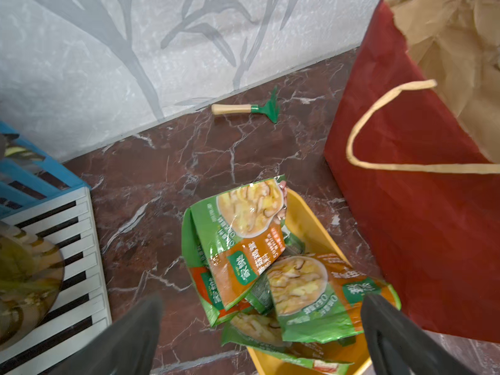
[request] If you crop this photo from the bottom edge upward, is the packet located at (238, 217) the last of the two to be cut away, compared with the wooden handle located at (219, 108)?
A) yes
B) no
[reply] B
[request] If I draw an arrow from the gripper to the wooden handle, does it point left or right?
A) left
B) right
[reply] A
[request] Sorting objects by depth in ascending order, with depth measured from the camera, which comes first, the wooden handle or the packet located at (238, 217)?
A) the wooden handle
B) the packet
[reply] B
